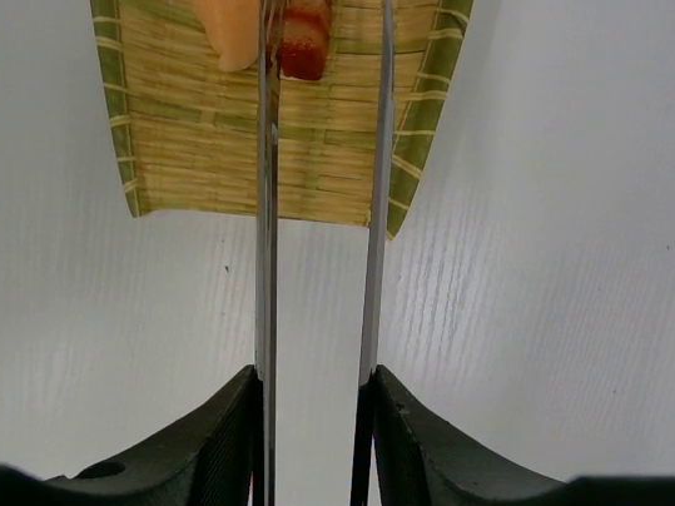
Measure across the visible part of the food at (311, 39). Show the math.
Actual size ≈ 2.0 cm
Edge pixels: (283, 36), (328, 41)
Size in the image = √((328 - 283)² + (41 - 36)²) = 45 px
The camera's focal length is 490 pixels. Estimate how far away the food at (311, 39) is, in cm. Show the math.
Distance = focal length · actual size / size in the image = 490 · 2.0 / 45 = 21.8 cm
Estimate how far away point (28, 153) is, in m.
0.249
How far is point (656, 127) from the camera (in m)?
0.251
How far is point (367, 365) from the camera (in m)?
0.268
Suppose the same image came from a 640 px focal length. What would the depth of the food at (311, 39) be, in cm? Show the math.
Distance = focal length · actual size / size in the image = 640 · 2.0 / 45 = 28.4 cm
